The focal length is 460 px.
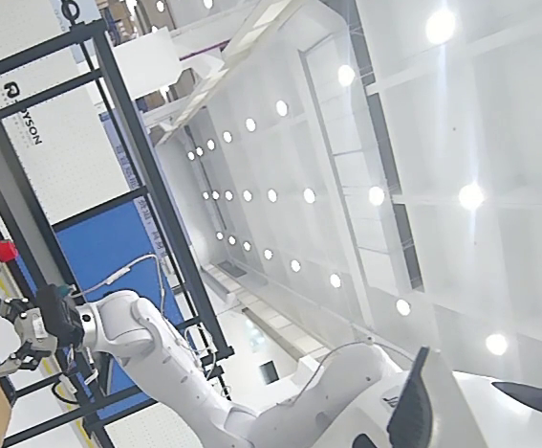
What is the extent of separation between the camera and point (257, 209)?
24.986 ft

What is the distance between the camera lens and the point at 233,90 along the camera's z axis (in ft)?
24.898

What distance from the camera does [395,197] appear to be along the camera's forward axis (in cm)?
623.8

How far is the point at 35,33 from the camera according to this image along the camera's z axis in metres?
2.852

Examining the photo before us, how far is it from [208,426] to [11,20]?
116.74 inches

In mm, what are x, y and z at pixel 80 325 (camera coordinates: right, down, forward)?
(-279, 144, 634)

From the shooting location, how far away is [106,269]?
313.7cm

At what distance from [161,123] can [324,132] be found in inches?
96.62

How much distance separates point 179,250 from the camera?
112.6 centimetres

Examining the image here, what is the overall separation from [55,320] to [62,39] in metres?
0.656

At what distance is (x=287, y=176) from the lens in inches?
292.45

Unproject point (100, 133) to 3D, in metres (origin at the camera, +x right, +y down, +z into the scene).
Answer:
(-1.121, -0.606, 3.087)

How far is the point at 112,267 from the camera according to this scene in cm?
314.7

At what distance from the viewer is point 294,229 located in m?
7.569

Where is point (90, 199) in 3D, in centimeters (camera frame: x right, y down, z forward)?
(-122.3, -18.5, 308.9)

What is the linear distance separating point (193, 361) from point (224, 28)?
261.97 inches

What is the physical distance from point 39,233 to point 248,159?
6482 mm
